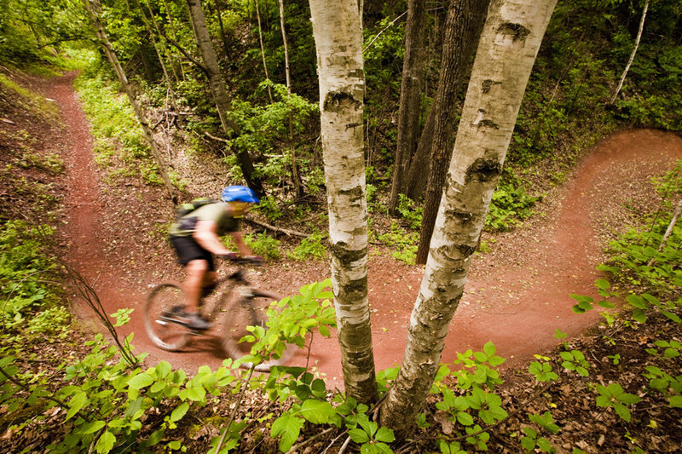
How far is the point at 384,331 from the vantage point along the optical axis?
5.30 metres

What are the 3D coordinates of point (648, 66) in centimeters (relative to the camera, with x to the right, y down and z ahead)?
(1940, -1012, 1691)

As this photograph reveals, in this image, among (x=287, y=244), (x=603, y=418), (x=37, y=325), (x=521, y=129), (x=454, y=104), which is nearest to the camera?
(x=603, y=418)

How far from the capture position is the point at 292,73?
1450 centimetres

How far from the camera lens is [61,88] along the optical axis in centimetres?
1647

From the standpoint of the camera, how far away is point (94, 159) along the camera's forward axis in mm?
10359

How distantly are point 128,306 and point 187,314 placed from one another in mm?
2216

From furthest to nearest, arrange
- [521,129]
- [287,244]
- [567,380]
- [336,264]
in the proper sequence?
[521,129]
[287,244]
[567,380]
[336,264]

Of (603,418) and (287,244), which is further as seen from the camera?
(287,244)

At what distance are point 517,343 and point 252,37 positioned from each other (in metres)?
19.1

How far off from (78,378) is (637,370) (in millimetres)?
7050

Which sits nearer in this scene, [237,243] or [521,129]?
[237,243]

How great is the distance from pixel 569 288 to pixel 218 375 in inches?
328

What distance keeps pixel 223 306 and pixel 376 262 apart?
4026mm

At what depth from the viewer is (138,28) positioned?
10.1 metres

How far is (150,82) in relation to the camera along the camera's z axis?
16297mm

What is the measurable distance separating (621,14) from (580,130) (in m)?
10.6

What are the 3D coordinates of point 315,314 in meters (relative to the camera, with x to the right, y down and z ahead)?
(-0.23, 0.80, 2.45)

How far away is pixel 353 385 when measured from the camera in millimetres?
2490

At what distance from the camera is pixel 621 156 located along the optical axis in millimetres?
14523

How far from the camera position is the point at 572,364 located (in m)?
2.62

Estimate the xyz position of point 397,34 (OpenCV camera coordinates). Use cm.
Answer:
(189, -642, 892)

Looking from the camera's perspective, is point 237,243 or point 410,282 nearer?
point 237,243
